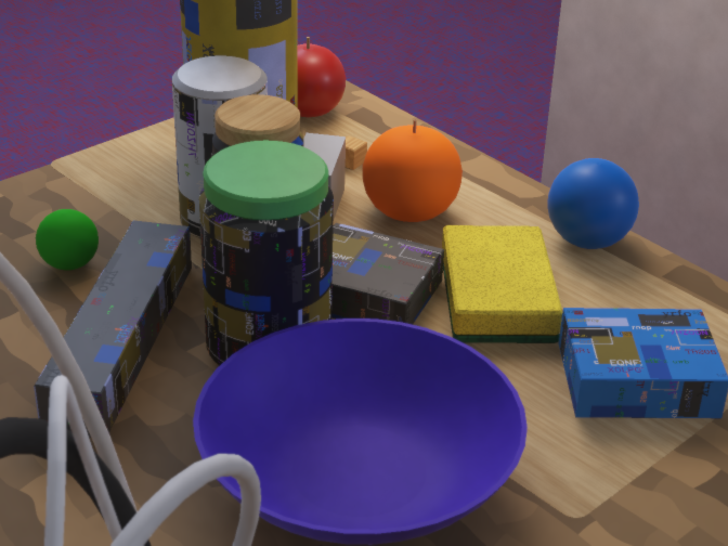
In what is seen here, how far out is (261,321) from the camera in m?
0.809

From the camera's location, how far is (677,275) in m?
0.956

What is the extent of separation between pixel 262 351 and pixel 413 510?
0.137 meters

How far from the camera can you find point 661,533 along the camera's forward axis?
73.7 cm

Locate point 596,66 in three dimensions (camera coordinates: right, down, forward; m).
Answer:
(0.252, -0.224, 1.432)

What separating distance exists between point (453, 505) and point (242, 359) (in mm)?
156

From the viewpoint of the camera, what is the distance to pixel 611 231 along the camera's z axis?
94.7 cm

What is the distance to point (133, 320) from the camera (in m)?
0.832

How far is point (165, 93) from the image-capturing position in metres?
2.893

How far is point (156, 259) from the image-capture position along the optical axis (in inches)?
35.05

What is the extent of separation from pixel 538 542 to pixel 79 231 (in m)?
0.389

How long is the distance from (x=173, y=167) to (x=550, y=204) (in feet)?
1.011

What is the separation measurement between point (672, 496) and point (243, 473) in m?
0.371

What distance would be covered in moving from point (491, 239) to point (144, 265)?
0.243m

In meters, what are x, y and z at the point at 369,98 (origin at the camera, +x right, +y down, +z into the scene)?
(0.005, -0.156, 1.182)

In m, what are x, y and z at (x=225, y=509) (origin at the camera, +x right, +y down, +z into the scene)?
(-0.077, 0.132, 0.745)

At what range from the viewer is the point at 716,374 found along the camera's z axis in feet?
2.652

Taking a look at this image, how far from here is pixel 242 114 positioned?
2.849ft
